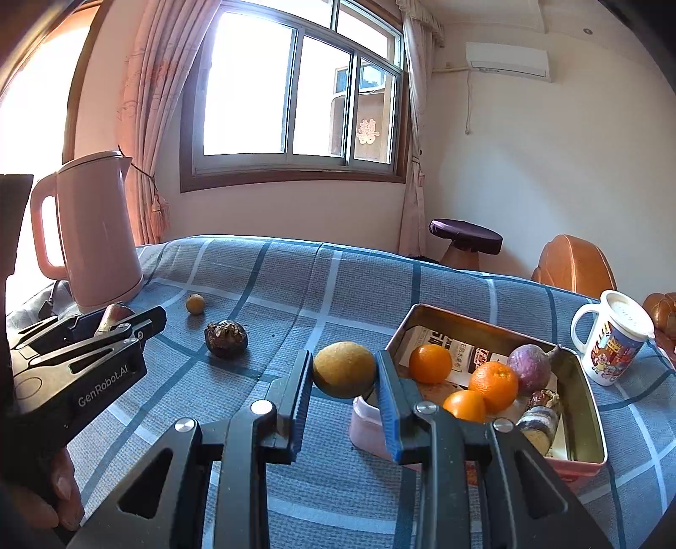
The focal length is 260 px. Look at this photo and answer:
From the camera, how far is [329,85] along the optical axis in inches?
51.73

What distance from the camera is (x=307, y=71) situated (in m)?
1.15

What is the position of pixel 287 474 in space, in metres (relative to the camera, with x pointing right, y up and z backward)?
(-0.035, -0.120, -0.136)

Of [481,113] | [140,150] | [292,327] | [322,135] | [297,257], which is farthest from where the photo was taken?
[481,113]

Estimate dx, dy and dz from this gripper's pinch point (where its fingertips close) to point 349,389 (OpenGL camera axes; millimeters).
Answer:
(2, -4, 28)

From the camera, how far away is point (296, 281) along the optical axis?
0.33 metres

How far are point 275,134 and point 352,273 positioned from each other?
1282 millimetres

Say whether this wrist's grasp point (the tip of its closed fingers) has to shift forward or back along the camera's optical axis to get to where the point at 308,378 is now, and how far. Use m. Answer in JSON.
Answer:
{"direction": "back", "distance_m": 0.027}

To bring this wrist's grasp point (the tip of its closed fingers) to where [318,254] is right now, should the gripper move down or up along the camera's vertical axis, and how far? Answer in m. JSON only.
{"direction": "up", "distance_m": 0.085}

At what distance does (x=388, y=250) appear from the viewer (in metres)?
2.31

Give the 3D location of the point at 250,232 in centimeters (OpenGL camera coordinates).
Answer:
(-46.0, 29.5, -124.4)

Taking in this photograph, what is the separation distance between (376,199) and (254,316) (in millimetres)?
1824

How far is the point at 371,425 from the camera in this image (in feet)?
0.47

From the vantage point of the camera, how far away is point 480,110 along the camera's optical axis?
1.67 m

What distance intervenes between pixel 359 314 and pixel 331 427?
150mm

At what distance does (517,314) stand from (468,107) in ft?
8.01

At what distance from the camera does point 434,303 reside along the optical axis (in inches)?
11.79

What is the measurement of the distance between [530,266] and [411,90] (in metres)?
1.87

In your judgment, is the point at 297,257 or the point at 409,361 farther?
the point at 297,257

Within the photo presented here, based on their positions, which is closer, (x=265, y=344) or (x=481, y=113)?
(x=265, y=344)

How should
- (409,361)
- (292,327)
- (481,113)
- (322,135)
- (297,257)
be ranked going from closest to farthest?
(409,361) < (292,327) < (297,257) < (322,135) < (481,113)

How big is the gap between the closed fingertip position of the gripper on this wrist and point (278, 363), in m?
0.12

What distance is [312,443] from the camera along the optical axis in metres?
0.16

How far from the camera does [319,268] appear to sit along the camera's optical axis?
33.2 cm

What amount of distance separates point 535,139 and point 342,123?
1661mm

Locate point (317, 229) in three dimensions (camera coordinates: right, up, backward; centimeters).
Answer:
(-14.2, 38.5, -158.4)

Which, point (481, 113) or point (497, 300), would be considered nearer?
point (497, 300)
